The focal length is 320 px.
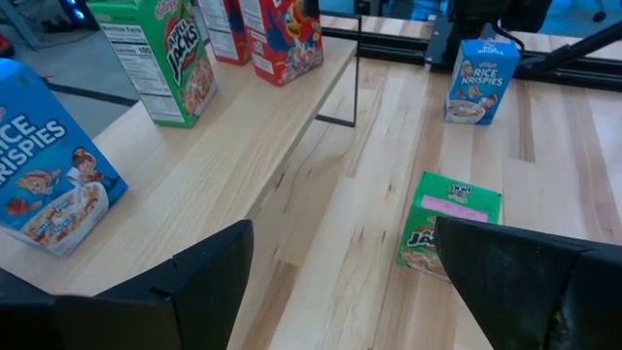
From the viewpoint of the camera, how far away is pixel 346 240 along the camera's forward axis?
396 mm

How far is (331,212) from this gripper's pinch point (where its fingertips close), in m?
0.317

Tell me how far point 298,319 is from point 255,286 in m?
0.064

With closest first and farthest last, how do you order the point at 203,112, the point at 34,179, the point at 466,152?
the point at 34,179 < the point at 203,112 < the point at 466,152

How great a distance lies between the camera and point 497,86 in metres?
0.463

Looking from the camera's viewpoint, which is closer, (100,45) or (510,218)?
(510,218)

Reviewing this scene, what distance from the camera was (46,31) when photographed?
9.025 feet

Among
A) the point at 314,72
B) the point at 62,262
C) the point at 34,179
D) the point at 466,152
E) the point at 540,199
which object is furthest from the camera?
the point at 466,152

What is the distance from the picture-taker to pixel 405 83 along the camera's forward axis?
615 mm

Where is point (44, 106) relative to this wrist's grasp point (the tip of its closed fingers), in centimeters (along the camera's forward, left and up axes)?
(8.2, 17.6, 6.3)

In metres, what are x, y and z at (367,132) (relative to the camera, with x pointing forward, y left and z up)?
(0.526, -0.090, 0.077)

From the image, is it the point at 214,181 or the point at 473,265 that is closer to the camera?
the point at 473,265

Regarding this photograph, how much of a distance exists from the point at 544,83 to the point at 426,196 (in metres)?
0.498

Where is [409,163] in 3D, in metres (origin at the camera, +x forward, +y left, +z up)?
(0.476, -0.145, 0.022)

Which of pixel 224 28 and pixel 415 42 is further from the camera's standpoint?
pixel 415 42

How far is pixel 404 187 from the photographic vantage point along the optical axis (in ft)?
1.465

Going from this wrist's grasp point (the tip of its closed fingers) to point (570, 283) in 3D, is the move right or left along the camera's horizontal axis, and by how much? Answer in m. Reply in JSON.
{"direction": "right", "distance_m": 0.037}

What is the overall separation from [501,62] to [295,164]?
0.326 metres

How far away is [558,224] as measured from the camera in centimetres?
39.6

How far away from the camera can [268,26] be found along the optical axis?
0.316 meters

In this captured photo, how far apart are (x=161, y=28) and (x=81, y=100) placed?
2267mm

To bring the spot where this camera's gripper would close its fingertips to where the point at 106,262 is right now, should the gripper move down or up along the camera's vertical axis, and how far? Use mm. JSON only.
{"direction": "down", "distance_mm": 42}

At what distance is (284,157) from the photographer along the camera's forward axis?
0.287m

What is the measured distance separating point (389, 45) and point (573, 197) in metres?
0.449

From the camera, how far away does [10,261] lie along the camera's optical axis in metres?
0.234

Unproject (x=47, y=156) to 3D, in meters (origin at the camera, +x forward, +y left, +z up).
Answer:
(0.200, 0.172, 0.015)

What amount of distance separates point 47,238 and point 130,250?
0.053m
